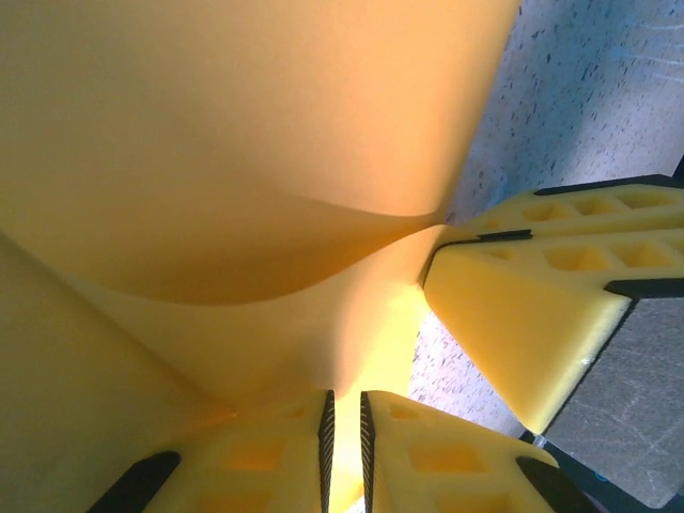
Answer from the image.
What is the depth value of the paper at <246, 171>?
5.9 cm
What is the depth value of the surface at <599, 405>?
8.0 cm
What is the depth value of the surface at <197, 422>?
7.0 cm
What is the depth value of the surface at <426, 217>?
9.9 cm
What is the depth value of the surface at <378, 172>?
8.0 cm
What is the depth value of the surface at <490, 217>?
10.7 cm
